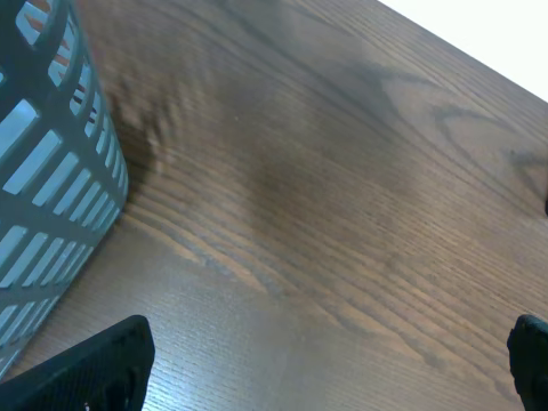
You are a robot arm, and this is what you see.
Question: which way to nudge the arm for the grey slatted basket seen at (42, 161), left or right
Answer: left

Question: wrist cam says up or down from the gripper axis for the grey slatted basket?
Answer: up

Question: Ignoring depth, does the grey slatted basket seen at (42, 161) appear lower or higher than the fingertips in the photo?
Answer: higher

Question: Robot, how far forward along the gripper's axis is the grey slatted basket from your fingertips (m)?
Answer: 0.104

